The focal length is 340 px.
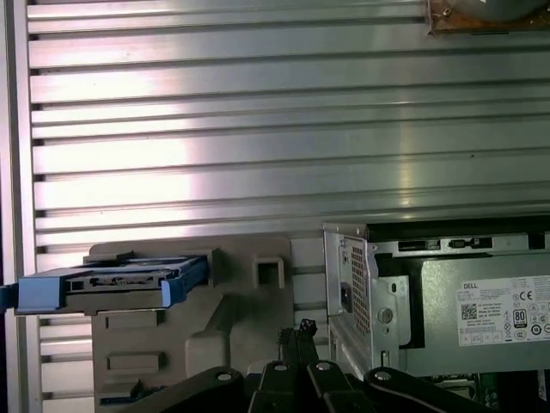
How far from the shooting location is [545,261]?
0.727 ft

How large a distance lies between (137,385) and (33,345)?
126mm

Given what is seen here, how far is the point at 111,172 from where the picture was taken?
1.227 feet

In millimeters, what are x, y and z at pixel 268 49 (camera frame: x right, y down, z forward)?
(-7, -180, 379)

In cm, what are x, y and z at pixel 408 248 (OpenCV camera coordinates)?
(8.3, 2.4, 21.1)

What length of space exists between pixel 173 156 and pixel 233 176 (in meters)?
0.07

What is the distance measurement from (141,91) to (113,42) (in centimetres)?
6.4

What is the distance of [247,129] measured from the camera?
14.87 inches

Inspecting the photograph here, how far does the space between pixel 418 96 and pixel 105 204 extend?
1.215 ft

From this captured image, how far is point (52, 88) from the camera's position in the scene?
376mm

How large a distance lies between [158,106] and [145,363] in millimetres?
276

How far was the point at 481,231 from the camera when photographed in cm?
21.0

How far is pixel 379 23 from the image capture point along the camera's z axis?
38.2 centimetres

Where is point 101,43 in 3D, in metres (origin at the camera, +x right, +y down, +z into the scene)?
(-0.194, -0.187, 0.376)

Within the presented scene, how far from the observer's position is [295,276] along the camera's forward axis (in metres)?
0.37

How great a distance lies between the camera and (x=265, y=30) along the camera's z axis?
37.9 cm

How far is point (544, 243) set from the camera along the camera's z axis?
0.21m

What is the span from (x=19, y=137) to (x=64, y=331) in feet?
0.72
